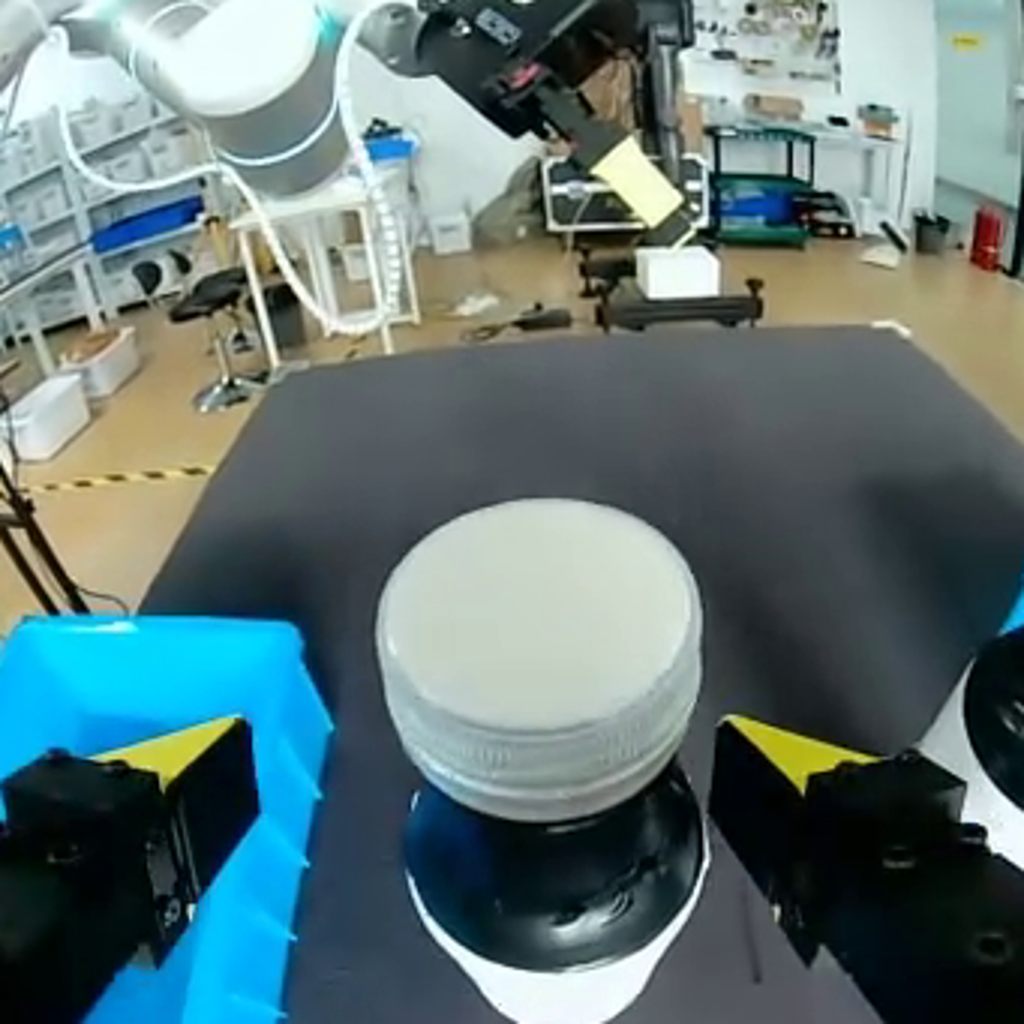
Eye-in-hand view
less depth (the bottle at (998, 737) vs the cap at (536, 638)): cap
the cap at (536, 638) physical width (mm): 37
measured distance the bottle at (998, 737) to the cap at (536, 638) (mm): 128
